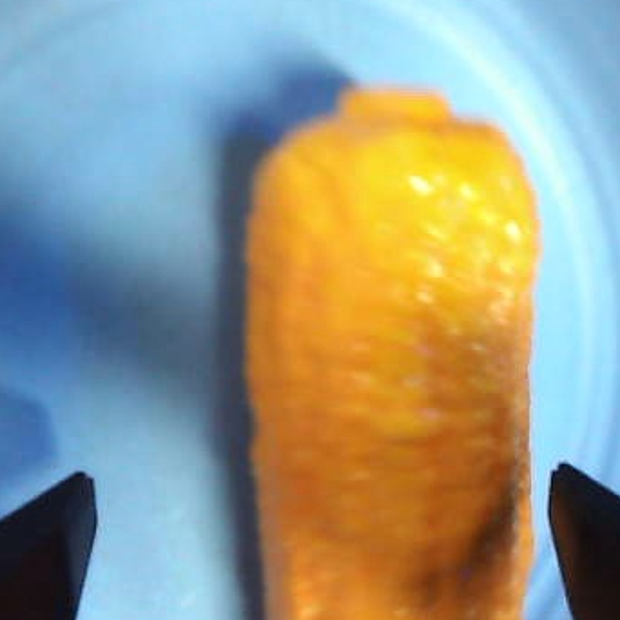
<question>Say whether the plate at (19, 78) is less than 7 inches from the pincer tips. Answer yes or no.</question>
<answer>yes</answer>
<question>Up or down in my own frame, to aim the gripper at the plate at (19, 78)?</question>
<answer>up</answer>
